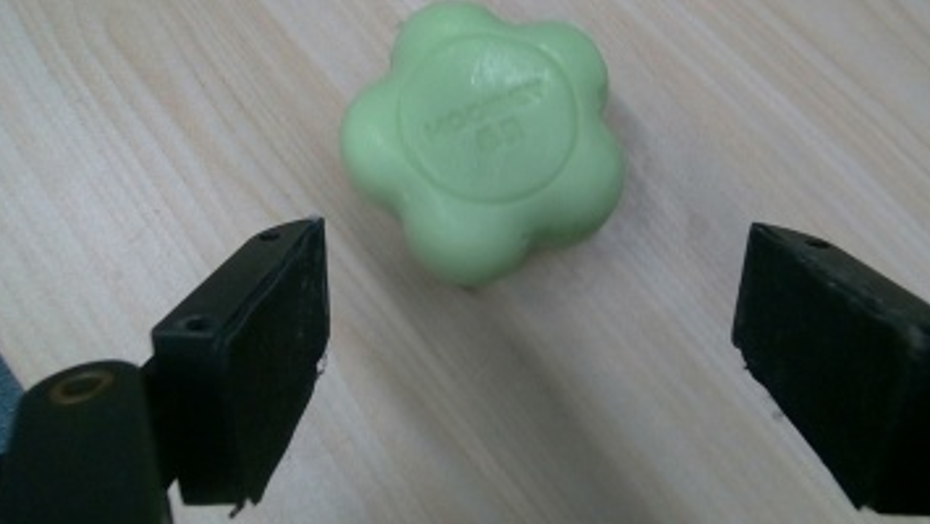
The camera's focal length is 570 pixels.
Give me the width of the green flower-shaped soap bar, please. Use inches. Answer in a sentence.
A gripper closing on the green flower-shaped soap bar needs an opening of about 2.4 inches.
